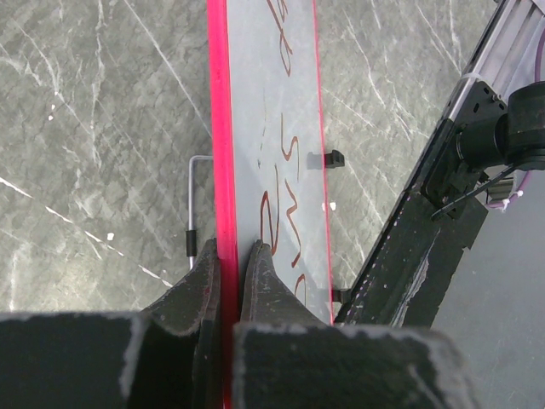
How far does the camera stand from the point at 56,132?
0.327 meters

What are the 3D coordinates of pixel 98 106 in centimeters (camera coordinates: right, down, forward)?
(-16.5, -9.3, 34.2)

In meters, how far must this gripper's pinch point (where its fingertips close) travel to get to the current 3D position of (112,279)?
0.238

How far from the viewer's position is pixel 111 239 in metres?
0.338

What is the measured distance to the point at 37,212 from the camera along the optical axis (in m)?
0.317

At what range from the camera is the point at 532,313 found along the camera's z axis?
1.797ft

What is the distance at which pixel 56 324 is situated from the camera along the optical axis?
0.114 ft

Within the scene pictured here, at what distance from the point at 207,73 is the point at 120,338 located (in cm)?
38.5

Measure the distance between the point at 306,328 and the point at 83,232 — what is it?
344 mm

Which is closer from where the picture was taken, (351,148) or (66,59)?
(66,59)

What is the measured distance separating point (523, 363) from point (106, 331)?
2.159 ft

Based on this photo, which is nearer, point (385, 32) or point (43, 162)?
point (43, 162)

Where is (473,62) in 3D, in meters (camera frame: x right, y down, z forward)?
(0.290, -0.205, 0.541)

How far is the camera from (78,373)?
3.2 centimetres

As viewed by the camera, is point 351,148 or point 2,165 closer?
point 2,165

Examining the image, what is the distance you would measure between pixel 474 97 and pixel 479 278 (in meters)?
0.250

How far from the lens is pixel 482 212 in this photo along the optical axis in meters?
0.519

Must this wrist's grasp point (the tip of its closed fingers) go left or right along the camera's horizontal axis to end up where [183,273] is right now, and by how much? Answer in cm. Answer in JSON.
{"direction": "left", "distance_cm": 7.5}

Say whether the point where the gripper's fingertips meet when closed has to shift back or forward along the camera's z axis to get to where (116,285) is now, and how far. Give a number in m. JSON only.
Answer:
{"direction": "forward", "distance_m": 0.188}

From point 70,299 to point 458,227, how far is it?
0.470 meters

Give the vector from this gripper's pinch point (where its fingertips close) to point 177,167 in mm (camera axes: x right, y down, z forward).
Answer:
(-83, -56, 218)

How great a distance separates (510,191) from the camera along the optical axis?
0.534 metres

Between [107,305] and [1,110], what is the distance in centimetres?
19.8

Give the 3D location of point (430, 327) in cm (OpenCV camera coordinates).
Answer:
(19.9, 15.6, 47.0)

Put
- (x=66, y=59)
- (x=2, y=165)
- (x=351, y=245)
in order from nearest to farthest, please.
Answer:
(x=2, y=165), (x=66, y=59), (x=351, y=245)

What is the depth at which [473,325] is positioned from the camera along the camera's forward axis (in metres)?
0.501

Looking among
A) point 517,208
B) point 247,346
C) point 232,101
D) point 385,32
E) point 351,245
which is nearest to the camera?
point 247,346
